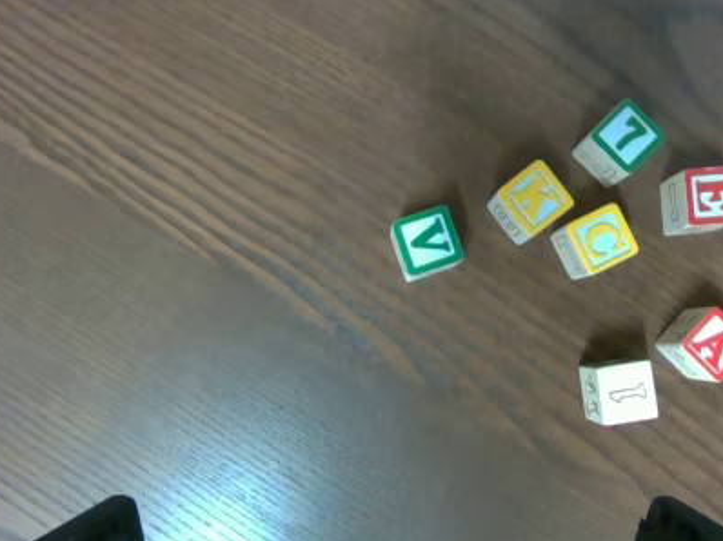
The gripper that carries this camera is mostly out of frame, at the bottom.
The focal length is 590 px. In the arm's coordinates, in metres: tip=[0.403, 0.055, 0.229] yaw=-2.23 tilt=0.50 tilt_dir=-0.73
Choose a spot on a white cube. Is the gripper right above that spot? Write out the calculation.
White cube: pixel (618, 383)
Going straight down, the gripper lands at: (365, 404)
Error right in the image: about 0.130 m
Error up in the image: about 0.015 m
Image right, in the arm's axes = (cos(yaw), sin(yaw)) = (cos(-2.23), sin(-2.23)) = (-0.612, -0.790)
Image up, in the arm's axes = (-sin(yaw), cos(yaw)) = (0.790, -0.612)
Move = error right * image right + error up * image up = 0.130 * (-0.612, -0.790) + 0.015 * (0.790, -0.612) = (-0.068, -0.112) m
Goal = tip + move = (0.403, 0.055) + (-0.068, -0.112) = (0.335, -0.057) m
Distance to move = sqrt((-0.068)^2 + (-0.112)^2) = 0.131 m
Lined up (within 0.02 m)? 0.131 >= 0.02, so no
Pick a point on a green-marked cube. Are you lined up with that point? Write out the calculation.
Green-marked cube: pixel (427, 247)
Going straight down, the gripper lands at: (365, 404)
Error right in the image: about 0.030 m
Error up in the image: about 0.083 m
Image right, in the arm's axes = (cos(yaw), sin(yaw)) = (cos(-2.23), sin(-2.23)) = (-0.612, -0.790)
Image up, in the arm's axes = (-sin(yaw), cos(yaw)) = (0.790, -0.612)
Move = error right * image right + error up * image up = 0.030 * (-0.612, -0.790) + 0.083 * (0.790, -0.612) = (0.047, -0.074) m
Goal = tip + move = (0.403, 0.055) + (0.047, -0.074) = (0.450, -0.019) m
Distance to move = sqrt(0.047^2 + (-0.074)^2) = 0.088 m
Lined up (within 0.02 m)? 0.088 >= 0.02, so no
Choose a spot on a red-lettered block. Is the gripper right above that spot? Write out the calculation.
Red-lettered block: pixel (702, 207)
Going straight down, the gripper lands at: (365, 404)
Error right in the image: about 0.174 m
Error up in the image: about 0.107 m
Image right, in the arm's axes = (cos(yaw), sin(yaw)) = (cos(-2.23), sin(-2.23)) = (-0.612, -0.790)
Image up, in the arm's axes = (-sin(yaw), cos(yaw)) = (0.790, -0.612)
Move = error right * image right + error up * image up = 0.174 * (-0.612, -0.790) + 0.107 * (0.790, -0.612) = (-0.022, -0.203) m
Goal = tip + move = (0.403, 0.055) + (-0.022, -0.203) = (0.381, -0.148) m
Distance to move = sqrt((-0.022)^2 + (-0.203)^2) = 0.204 m
Lined up (within 0.02 m)? 0.204 >= 0.02, so no
